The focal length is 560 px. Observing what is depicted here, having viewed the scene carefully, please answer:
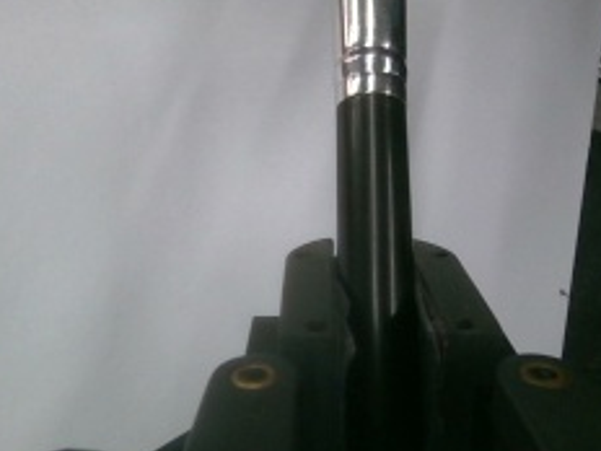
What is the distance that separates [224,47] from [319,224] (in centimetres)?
7.9

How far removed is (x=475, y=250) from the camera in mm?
179

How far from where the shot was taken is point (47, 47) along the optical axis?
19.9 cm

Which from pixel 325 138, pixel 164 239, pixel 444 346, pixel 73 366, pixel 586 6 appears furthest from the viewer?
pixel 586 6

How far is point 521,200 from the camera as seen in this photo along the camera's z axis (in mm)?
191

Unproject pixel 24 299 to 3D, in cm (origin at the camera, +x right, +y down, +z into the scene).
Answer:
(-7.5, 2.0, 15.4)

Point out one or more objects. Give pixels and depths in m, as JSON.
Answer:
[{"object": "handle", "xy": [374, 263], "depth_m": 0.083}, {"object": "silver ferrule", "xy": [374, 19], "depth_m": 0.085}]

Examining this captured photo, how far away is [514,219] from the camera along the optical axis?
7.38 inches

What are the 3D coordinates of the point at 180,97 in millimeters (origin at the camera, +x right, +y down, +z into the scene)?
(-41, -44, 195)

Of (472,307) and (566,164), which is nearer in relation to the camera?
(472,307)

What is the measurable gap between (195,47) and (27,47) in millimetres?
57

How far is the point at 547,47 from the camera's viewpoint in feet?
0.759

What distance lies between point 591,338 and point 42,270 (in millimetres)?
233

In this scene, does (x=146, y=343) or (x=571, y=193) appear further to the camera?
(x=571, y=193)

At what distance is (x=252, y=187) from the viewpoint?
0.181 metres

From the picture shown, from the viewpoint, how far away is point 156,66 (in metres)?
0.201

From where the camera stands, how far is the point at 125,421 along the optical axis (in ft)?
0.466

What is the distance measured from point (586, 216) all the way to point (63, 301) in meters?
0.255
